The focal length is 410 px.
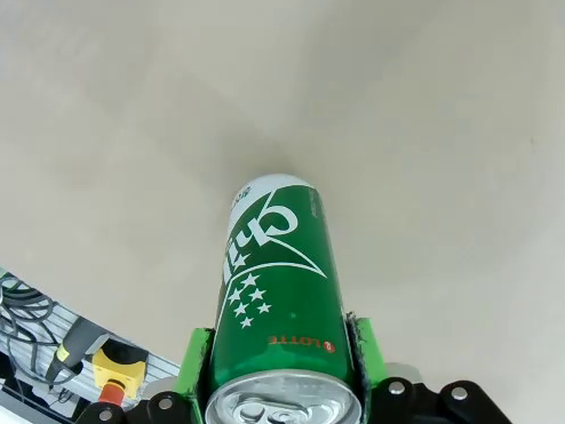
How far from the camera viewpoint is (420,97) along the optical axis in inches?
8.08

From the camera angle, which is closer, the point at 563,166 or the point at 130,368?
the point at 563,166

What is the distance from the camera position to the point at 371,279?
0.924ft

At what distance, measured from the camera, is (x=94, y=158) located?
0.801 ft

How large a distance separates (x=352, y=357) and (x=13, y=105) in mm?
254

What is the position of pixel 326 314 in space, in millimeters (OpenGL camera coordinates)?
(14, -32, -125)

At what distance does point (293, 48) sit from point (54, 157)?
17.1 cm

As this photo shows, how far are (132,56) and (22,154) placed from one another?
0.381 feet

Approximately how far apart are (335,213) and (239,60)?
0.11m

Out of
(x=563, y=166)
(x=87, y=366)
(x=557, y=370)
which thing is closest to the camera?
(x=563, y=166)

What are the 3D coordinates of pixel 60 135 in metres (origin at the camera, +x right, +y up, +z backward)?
(-0.144, 0.051, -0.236)

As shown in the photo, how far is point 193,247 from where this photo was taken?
0.28 m

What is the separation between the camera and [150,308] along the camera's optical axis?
0.32m

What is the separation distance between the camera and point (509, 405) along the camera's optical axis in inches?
14.80

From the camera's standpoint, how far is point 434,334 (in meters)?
0.31

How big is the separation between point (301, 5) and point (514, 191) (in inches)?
6.62

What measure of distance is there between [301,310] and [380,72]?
0.14m

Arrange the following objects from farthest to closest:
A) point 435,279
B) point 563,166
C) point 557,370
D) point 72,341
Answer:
1. point 72,341
2. point 557,370
3. point 435,279
4. point 563,166

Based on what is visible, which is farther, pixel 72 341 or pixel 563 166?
pixel 72 341

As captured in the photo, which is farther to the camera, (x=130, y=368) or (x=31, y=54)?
(x=130, y=368)

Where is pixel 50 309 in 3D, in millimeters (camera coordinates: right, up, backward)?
(-331, -134, -509)

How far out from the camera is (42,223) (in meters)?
0.28

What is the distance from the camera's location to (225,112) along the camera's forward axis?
222 mm
